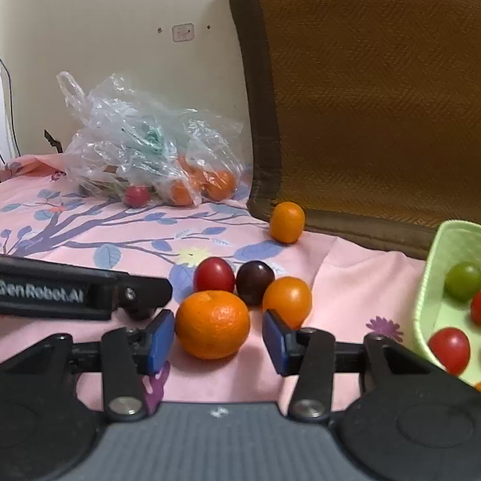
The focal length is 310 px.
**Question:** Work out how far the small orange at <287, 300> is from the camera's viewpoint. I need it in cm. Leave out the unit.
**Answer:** 17

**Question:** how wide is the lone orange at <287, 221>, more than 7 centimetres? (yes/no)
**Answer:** No.

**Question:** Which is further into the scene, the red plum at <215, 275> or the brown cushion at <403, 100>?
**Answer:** brown cushion

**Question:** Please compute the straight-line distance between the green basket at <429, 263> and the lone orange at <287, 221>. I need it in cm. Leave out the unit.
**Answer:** 14

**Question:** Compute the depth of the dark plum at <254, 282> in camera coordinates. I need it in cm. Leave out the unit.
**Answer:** 19

